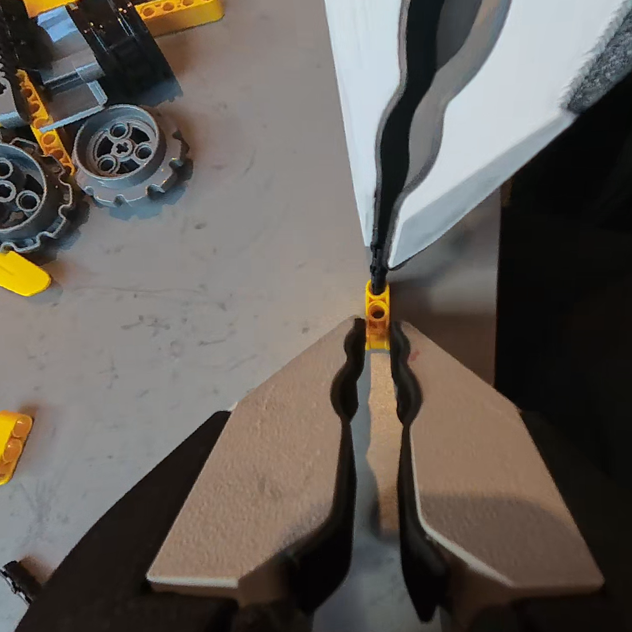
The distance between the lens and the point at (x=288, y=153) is 7.3 in.
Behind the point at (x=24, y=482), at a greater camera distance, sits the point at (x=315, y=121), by 1.1 in.
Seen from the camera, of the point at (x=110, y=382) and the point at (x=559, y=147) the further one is the point at (x=559, y=147).
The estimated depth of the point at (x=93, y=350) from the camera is 6.7 in.
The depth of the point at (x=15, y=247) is 7.1 in.
